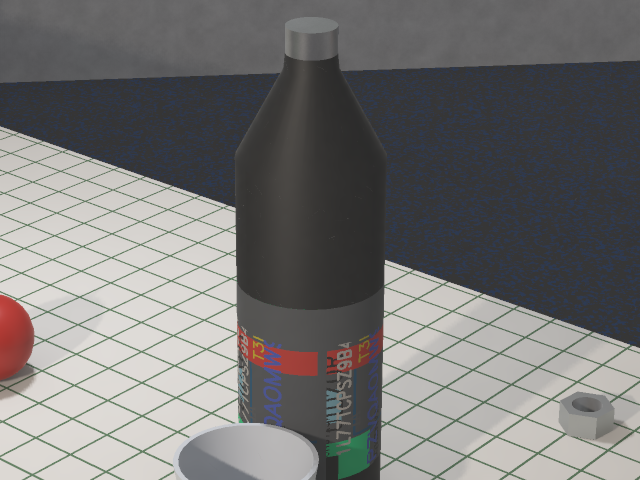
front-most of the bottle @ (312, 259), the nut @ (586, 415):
bottle
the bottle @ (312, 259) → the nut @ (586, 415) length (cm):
27.7
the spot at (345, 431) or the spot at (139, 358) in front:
spot at (345, 431)
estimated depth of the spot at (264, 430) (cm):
110.2
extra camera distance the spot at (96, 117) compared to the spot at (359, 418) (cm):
331.4
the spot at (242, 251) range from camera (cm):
108.0
